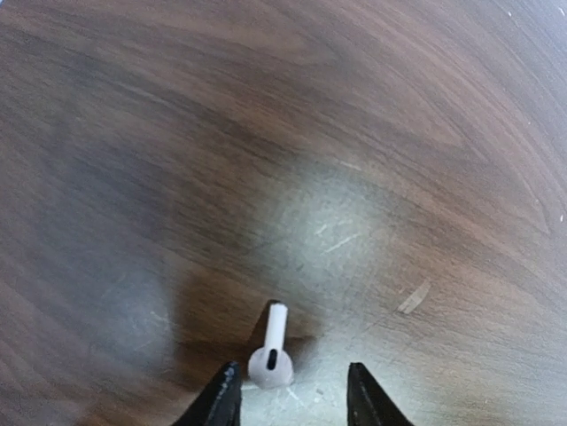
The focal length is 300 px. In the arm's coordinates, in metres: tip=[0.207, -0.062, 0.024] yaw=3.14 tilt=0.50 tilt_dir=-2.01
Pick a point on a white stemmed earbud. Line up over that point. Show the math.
White stemmed earbud: at (270, 367)
Going straight down, the gripper lands at: (287, 363)
Error right in the picture ≈ -0.006 m
Error up in the picture ≈ -0.001 m
Picture right, in the arm's axes = (cos(yaw), sin(yaw)) = (cos(3.14), sin(3.14)) = (-1.000, 0.002)
Picture up, in the arm's axes = (-sin(yaw), cos(yaw)) = (-0.002, -1.000)
Move = error right × picture right + error up × picture up = -0.006 × (-1.000, 0.002) + (-0.001) × (-0.002, -1.000) = (0.006, 0.001) m
Target = tip + move = (0.207, -0.062) + (0.006, 0.001) = (0.213, -0.061) m
Distance to move = √(0.006² + 0.001²) = 0.006 m
Lined up to begin with (within 0.02 m)? 0.006 < 0.02, so yes
